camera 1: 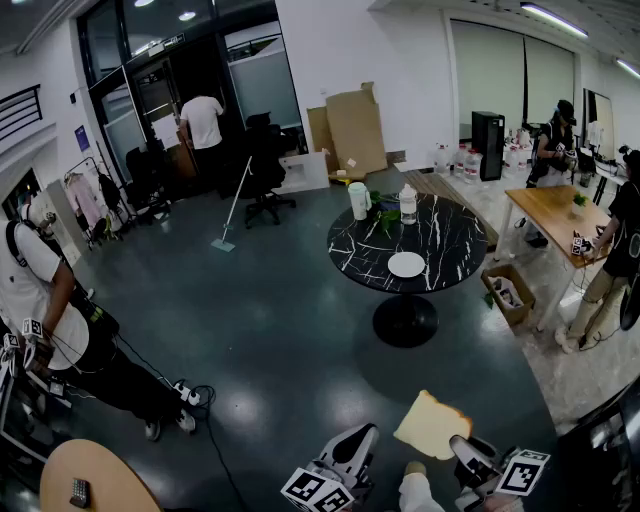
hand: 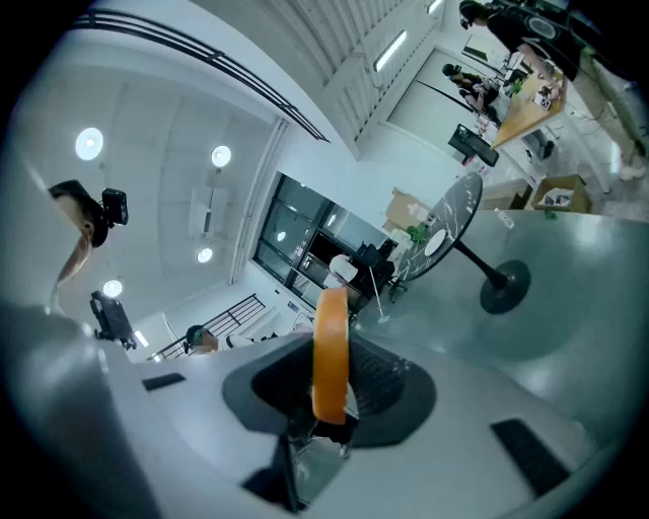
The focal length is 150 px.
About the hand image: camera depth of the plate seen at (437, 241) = 0.56 metres.
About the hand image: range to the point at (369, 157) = 2.84 metres.
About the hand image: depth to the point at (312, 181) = 3.50 metres.
